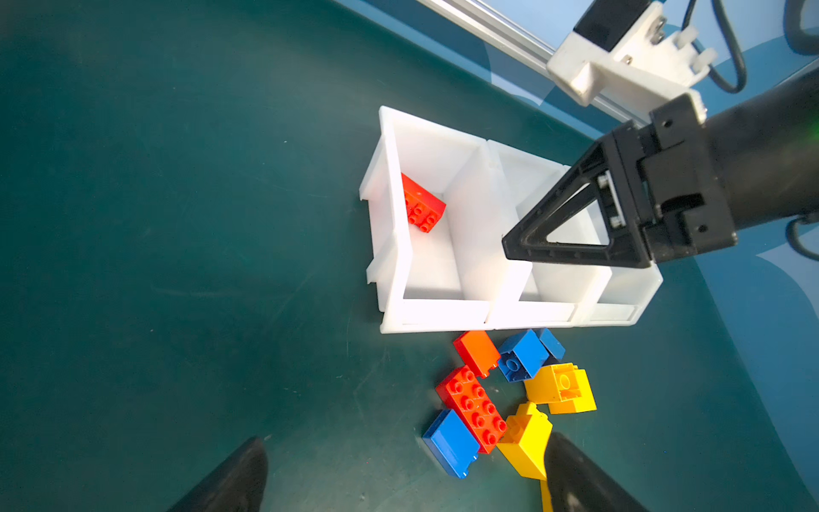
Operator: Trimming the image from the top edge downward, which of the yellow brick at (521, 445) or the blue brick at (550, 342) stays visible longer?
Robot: the yellow brick
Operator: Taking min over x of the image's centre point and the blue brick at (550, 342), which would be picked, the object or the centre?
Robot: the centre
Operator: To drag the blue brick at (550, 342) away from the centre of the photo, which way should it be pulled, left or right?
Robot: right
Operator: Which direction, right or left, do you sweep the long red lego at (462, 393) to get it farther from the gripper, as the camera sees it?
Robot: right
